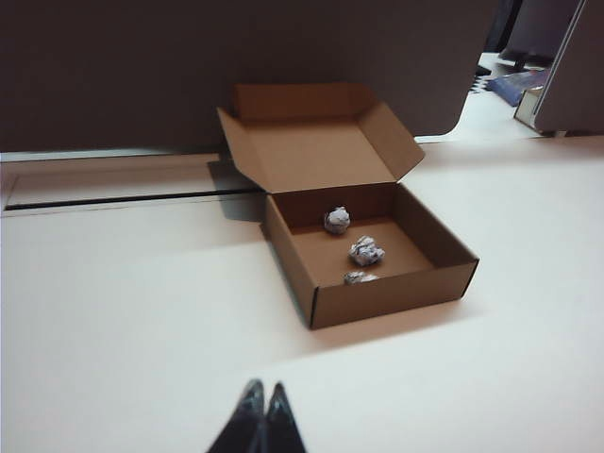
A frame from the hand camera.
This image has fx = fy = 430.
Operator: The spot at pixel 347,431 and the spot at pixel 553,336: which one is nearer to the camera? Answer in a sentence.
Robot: The spot at pixel 347,431 is the nearer one.
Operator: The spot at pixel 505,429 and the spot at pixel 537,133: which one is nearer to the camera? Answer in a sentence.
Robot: The spot at pixel 505,429 is the nearer one.
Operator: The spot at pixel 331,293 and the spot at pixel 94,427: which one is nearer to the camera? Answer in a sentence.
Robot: The spot at pixel 94,427 is the nearer one.
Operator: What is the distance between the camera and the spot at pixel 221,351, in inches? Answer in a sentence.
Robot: The camera is 17.1 in from the spot at pixel 221,351.
